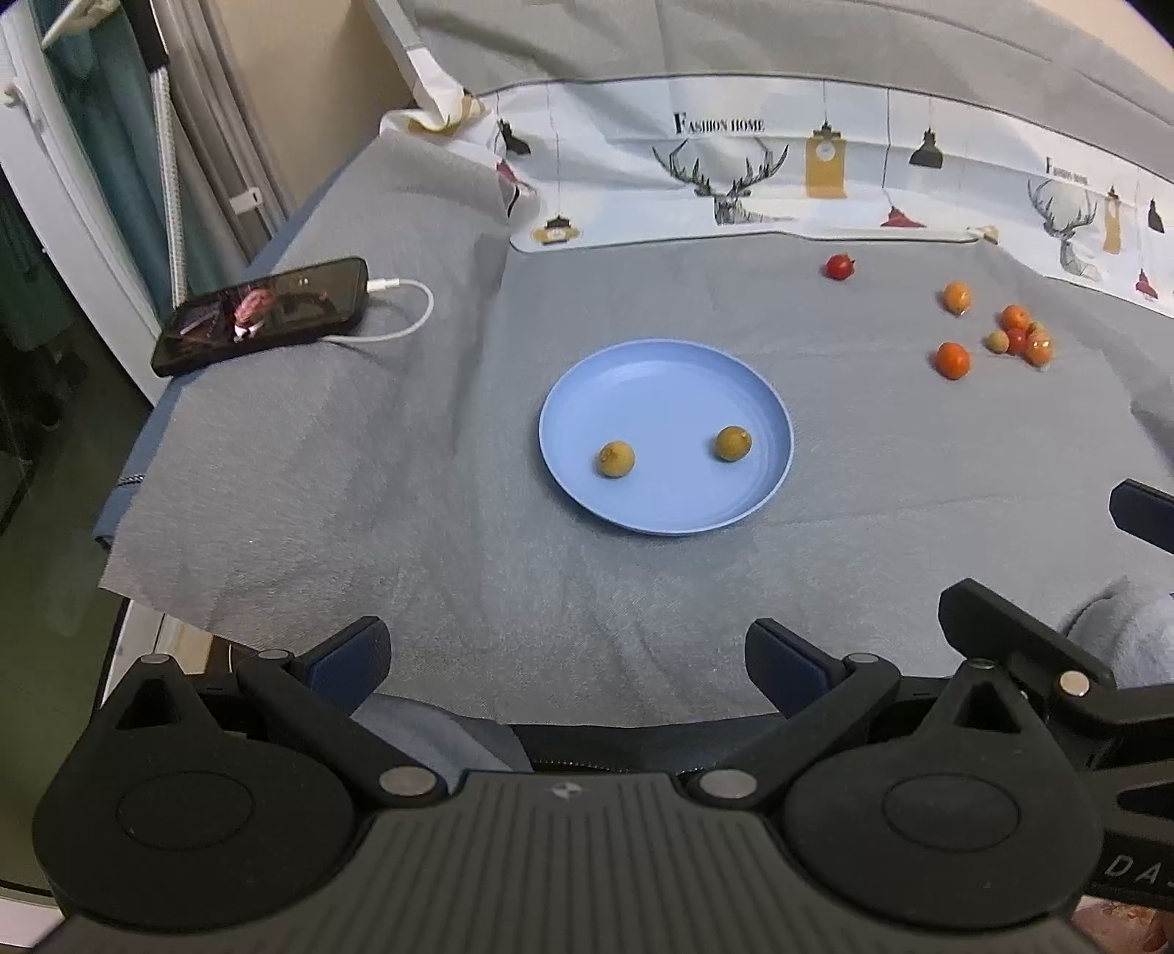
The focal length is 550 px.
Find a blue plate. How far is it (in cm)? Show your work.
Location: (662, 395)
Opposite edges: (538, 437), (792, 437)
Apparent size = 792 - 538 = 254 px
Physical size ~ 19.7 cm
Distance from the camera = focal length * physical size / apparent size = 550 * 19.7 / 254 = 42.7 cm
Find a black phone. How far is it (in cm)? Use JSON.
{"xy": [299, 306], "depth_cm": 31.3}
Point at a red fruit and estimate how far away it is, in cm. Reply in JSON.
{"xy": [841, 266], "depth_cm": 52.8}
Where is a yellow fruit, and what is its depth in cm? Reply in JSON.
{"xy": [617, 459], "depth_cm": 40.0}
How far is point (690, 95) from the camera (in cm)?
55.5
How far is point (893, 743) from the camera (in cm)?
6.2
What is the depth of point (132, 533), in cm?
22.3
